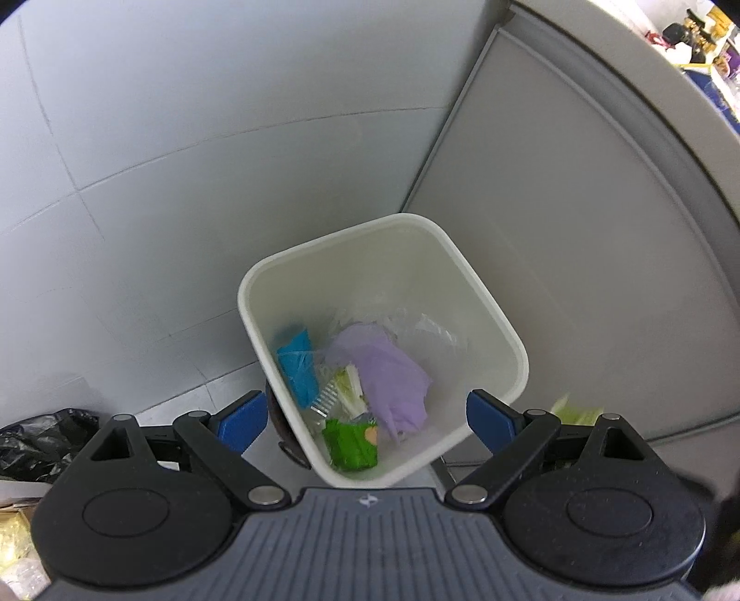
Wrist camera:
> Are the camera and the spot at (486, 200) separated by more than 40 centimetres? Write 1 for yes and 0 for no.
0
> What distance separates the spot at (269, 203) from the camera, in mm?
Around 294 millimetres
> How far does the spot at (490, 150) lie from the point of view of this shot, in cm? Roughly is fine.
Around 28 centimetres
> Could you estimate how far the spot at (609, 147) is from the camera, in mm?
Around 179 millimetres
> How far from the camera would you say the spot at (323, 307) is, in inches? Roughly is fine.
Around 16 inches
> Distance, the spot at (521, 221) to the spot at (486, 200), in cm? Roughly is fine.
Around 5 centimetres
